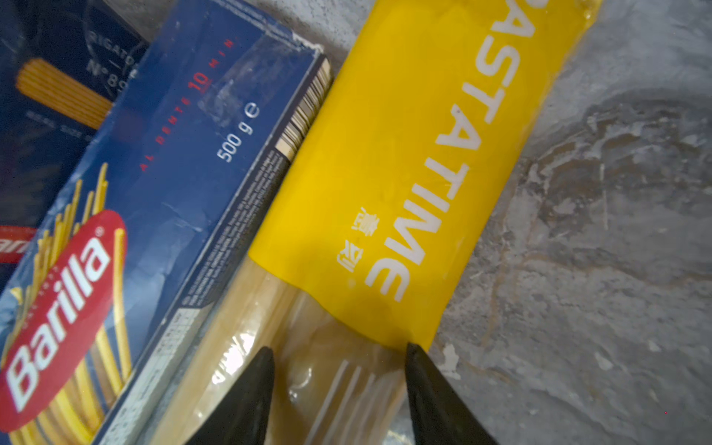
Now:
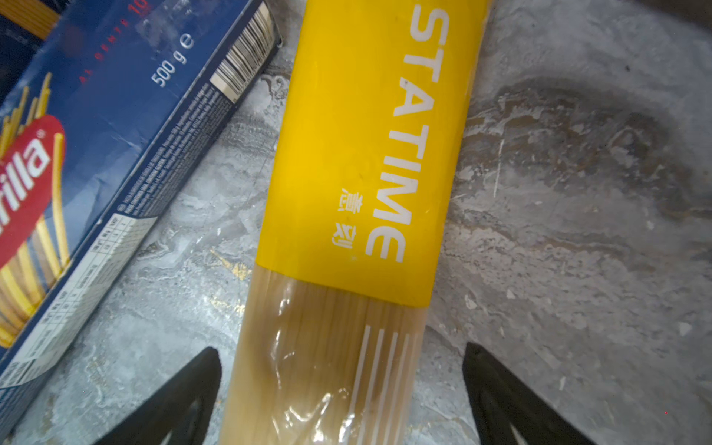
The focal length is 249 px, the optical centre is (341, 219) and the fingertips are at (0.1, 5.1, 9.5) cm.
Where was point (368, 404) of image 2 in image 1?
out of view
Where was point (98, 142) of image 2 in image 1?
[162, 232]
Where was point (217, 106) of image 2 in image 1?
[280, 171]
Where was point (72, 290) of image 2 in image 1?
[132, 404]
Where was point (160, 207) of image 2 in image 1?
[218, 291]
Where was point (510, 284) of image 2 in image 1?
[650, 333]
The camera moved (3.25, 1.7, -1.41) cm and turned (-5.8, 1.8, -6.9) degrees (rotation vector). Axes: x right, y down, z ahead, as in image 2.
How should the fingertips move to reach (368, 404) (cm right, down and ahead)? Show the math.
In image 1: out of view, so can't triangulate
Estimated depth ≈ 9.7 cm
Right of the camera ≈ 1.1 cm
Down from the camera ≈ 6.7 cm
Offset = (right, down, depth) − fingertips = (1.1, 6.7, 9.7) − (0.1, 5.1, 9.5) = (1.0, 1.6, 0.2) cm
Would the fingertips close on that exact spot? maybe
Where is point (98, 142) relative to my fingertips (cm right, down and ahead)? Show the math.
In image 1: (162, 232)
Lens distortion: small
With the camera's turn undone = (162, 232) rotated by (5.8, -1.8, 6.9) degrees = (150, 184)
Shift in x = 150 − 98 = 52 px
Pixels from centre = 150 − 341 = -191 px
Depth = (focal length × move right − pixels from centre × move ahead) / shift = (249 × 3.25 − (-191) × (-1.41)) / 52 = (809.25 − 269.31) / 52 = 539.94 / 52 = 10.4 cm
Right of the camera ≈ -10.2 cm
Down from the camera ≈ -3.0 cm
Offset = (right, down, depth) − fingertips = (-10.2, -3.0, 10.4) − (0.1, 5.1, 9.5) = (-10.3, -8.1, 0.9) cm
Would the fingertips close on that exact spot? no
